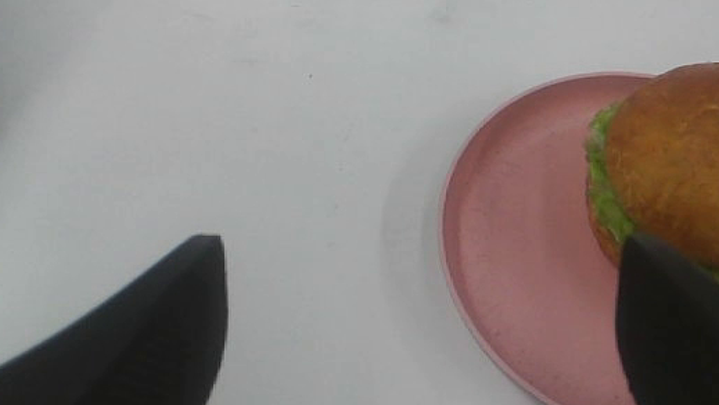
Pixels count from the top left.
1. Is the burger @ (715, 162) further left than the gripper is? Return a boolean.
False
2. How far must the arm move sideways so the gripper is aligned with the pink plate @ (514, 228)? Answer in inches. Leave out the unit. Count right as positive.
2.2
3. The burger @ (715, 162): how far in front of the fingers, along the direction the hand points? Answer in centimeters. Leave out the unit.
17.5
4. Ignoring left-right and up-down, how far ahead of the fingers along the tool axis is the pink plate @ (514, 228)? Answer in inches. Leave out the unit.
9.2
